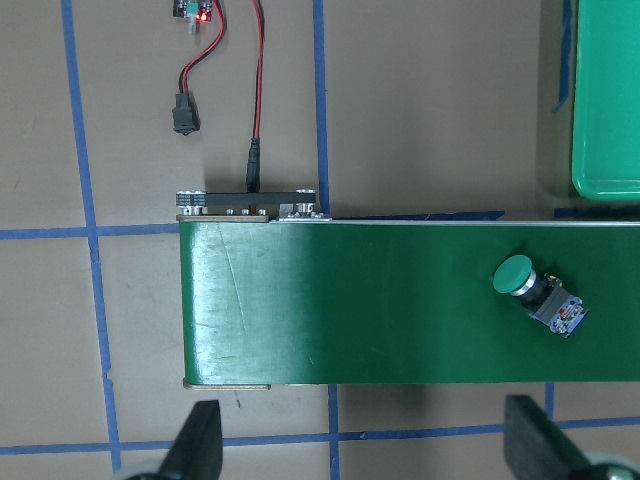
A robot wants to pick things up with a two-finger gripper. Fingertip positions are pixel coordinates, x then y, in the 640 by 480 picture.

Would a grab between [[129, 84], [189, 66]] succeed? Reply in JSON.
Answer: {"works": false, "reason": "misses"}

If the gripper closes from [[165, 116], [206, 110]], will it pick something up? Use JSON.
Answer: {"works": true}

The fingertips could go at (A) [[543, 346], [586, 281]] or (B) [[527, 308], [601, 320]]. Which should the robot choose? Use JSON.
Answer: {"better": "A", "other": "slips"}

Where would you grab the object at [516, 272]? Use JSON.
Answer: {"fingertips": [[522, 323], [564, 273]]}

